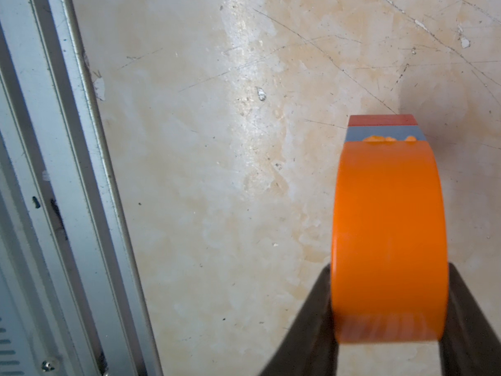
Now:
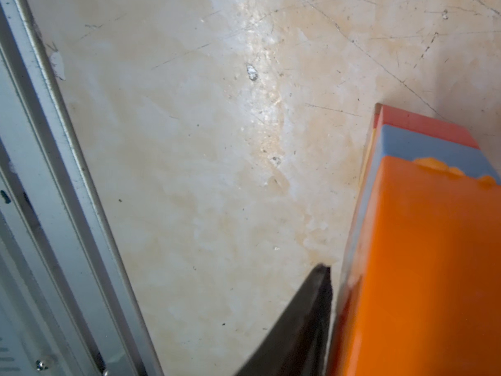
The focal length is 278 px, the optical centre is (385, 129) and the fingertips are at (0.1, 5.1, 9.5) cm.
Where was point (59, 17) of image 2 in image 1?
[106, 50]
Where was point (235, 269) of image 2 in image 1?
[237, 265]
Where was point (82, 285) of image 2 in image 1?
[95, 284]
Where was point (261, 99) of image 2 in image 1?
[268, 116]
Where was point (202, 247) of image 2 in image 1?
[209, 245]
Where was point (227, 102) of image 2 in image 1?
[239, 118]
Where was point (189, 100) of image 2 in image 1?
[208, 116]
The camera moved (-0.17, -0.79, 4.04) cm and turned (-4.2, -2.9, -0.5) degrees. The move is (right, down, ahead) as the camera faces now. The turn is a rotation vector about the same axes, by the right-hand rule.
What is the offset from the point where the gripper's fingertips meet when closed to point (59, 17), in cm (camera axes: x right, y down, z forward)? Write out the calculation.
Same point in image 1: (106, 50)
Lens distortion: small
With the camera's turn undone = (106, 50) rotated by (4.2, 2.9, 0.5) degrees = (128, 30)
Disparity in x = 128 - 59 = 69 px
Pixels from centre = 128 - 385 = -257 px
Depth = (focal length * move right - pixels from centre * move ahead) / disparity = (278 * (-0.17) - (-257) * 4.04) / 69 = (-47.26 - (-1038.28)) / 69 = 991.02 / 69 = 14.4 cm
Right of the camera ≈ -16.9 cm
Down from the camera ≈ -5.4 cm
Offset = (right, down, depth) - fingertips = (-16.9, -5.4, 14.4) - (0.1, 5.1, 9.5) = (-17.0, -10.5, 4.9) cm
Is that point where the fingertips would close? no
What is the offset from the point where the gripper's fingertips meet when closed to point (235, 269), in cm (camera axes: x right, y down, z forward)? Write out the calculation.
Same point in image 1: (237, 265)
Lens distortion: small
With the camera's turn undone = (237, 265) rotated by (4.2, 2.9, 0.5) degrees = (258, 236)
Disparity in y = 236 - 269 = -33 px
Pixels from centre = 236 - 129 = 107 px
Depth = (focal length * move down - pixels from centre * move ahead) / disparity = (278 * (-0.79) - 107 * 4.04) / (-33) = (-219.62 - 432.28) / (-33) = -651.9 / (-33) = 19.8 cm
Right of the camera ≈ -10.7 cm
Down from the camera ≈ 9.3 cm
Offset = (right, down, depth) - fingertips = (-10.7, 9.3, 19.8) - (0.1, 5.1, 9.5) = (-10.8, 4.2, 10.3) cm
Is that point where the fingertips would close? no
